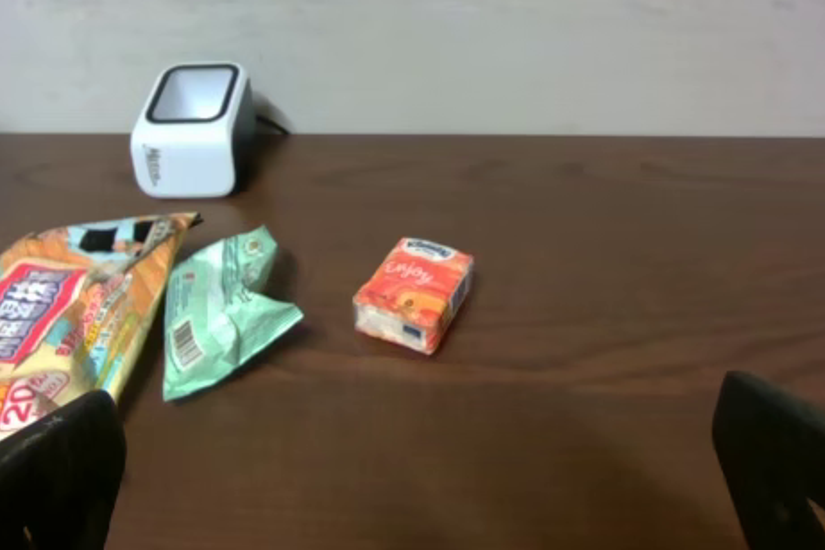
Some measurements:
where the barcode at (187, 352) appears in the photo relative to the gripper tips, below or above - Above
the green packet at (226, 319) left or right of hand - Left
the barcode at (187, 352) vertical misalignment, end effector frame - Down 11.9 centimeters
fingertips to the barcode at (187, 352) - 24.7 centimeters
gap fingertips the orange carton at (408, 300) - 23.6 centimeters
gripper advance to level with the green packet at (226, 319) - 18.9 centimeters
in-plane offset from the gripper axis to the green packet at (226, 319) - Left 9.8 centimeters and down 10.4 centimeters
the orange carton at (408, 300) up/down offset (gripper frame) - Down 10.5 centimeters
